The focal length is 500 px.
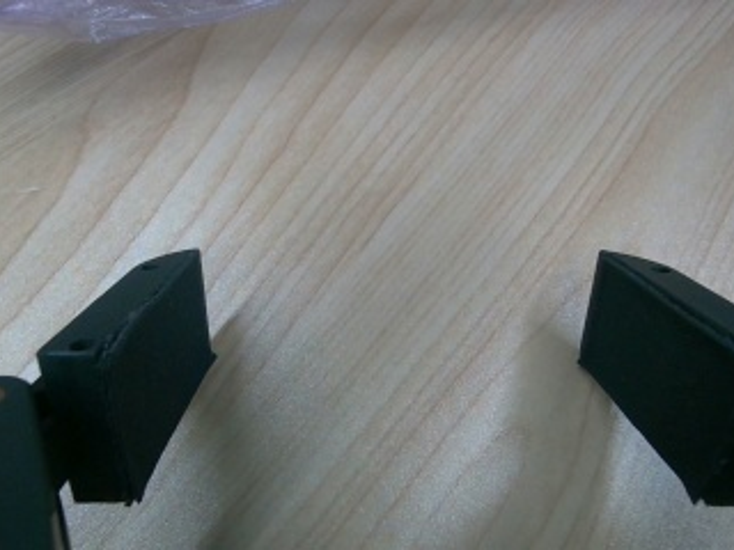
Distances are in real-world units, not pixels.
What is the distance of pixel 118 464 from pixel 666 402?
0.077 meters

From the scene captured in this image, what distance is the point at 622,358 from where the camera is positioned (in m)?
0.082

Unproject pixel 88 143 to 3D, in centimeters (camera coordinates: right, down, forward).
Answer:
(-7.3, -3.5, 12.8)

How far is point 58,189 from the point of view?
12.2 centimetres

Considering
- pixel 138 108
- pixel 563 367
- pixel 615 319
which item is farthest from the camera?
pixel 138 108

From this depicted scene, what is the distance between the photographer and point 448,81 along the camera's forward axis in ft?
0.464

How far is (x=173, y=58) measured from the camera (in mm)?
143

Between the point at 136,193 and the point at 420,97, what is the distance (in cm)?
7.9

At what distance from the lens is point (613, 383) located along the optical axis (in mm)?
86

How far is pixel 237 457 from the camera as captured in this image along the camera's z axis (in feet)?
0.312

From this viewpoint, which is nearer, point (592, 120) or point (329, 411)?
point (329, 411)

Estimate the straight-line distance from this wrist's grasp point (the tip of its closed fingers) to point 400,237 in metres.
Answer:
0.013

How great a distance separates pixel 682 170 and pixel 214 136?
4.79 inches

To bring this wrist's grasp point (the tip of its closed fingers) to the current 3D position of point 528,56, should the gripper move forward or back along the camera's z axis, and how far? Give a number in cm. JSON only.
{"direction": "forward", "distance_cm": 3.5}

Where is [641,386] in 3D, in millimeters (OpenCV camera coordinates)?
(43, 17, 79)

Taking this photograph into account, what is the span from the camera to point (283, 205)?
121 mm

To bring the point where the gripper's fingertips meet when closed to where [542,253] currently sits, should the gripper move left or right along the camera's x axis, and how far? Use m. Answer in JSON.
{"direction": "right", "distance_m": 0.034}

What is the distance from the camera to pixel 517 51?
0.148 m

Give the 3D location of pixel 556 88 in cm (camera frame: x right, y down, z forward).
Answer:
(5.3, -5.3, 14.1)

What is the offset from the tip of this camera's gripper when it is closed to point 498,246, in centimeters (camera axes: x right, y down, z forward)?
(2.4, -0.9, 0.6)

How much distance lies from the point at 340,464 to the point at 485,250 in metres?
0.057

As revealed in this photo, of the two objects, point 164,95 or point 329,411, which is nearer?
point 329,411

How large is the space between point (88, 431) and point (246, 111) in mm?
98

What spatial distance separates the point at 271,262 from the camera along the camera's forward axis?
114 mm

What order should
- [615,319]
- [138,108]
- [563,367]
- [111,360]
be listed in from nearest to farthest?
[111,360] → [615,319] → [563,367] → [138,108]

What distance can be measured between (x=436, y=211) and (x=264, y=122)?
2.06 inches

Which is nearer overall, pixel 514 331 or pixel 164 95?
pixel 514 331
